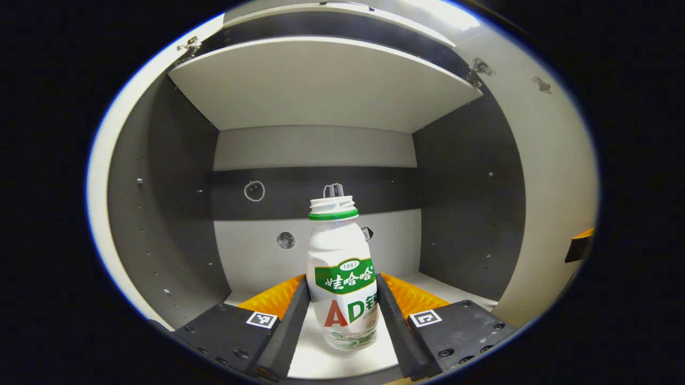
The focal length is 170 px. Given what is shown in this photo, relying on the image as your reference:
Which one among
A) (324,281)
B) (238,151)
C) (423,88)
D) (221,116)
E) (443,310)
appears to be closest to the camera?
(443,310)

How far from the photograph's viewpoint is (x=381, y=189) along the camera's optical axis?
1.240 ft

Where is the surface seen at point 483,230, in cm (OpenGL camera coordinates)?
(25.3, -7.1, -22.1)

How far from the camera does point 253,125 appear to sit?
0.319m

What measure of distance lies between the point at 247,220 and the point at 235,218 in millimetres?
28

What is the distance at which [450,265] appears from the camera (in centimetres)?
29.1

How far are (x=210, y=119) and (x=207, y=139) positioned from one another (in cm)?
4.9

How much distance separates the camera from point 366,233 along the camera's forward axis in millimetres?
365

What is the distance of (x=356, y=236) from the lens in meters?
0.113

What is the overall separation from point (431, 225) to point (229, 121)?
53.2 centimetres

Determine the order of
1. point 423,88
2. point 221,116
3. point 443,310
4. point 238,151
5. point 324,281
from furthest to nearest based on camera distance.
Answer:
point 238,151
point 221,116
point 423,88
point 324,281
point 443,310

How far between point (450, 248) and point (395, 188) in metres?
0.205

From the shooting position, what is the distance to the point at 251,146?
320 millimetres

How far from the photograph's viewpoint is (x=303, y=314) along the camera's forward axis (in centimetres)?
9.6

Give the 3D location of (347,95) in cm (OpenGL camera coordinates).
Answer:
(0.9, 19.3, -24.7)

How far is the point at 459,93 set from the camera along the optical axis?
0.643 ft

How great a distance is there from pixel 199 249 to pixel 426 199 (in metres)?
0.499

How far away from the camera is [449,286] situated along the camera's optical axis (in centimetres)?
28.6

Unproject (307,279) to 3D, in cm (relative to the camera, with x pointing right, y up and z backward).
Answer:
(-2.5, -7.3, -11.4)

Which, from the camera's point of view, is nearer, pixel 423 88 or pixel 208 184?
pixel 423 88

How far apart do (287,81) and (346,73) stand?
8.7 cm

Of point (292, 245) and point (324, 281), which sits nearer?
point (324, 281)

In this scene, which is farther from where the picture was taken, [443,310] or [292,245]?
[292,245]
